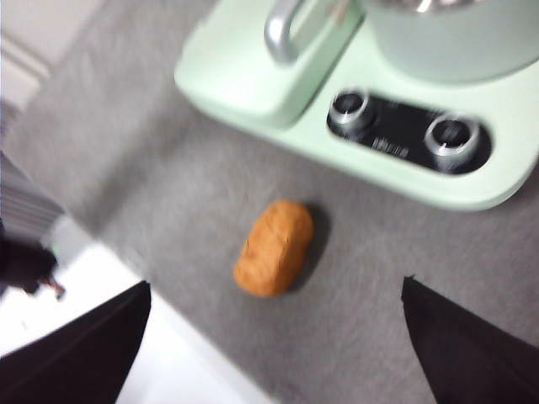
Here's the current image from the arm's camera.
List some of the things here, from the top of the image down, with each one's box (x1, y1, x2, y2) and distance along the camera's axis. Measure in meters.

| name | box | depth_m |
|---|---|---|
| mint green toy stove | [175, 0, 539, 210] | 0.345 |
| gray cooking pot | [360, 0, 539, 82] | 0.261 |
| orange potato-shaped toy | [233, 199, 313, 296] | 0.325 |

